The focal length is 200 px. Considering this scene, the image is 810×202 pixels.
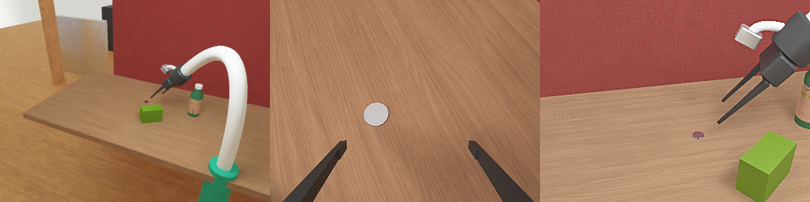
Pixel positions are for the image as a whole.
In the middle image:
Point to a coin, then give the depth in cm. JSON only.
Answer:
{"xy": [376, 114], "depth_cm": 18.2}

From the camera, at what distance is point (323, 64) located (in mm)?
211

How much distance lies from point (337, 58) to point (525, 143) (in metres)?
0.194

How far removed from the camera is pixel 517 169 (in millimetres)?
159

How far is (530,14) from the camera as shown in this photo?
0.223 metres

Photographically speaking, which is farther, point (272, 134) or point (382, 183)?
point (272, 134)

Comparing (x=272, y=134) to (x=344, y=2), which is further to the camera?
(x=344, y=2)

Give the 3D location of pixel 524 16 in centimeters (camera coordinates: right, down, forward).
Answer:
(13.1, -9.2, 22.2)

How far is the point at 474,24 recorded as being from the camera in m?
0.222

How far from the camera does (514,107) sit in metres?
0.180

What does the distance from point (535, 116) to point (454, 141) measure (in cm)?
7.4

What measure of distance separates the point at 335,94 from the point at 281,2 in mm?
158

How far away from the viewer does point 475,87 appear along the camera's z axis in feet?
0.624

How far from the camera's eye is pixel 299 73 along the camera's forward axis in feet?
0.682

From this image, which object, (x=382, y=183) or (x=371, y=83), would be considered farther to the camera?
(x=371, y=83)

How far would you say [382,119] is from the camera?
0.180 metres

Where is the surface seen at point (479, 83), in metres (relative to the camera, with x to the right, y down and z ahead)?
(0.071, -0.017, 0.191)

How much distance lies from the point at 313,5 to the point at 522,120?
0.263 meters
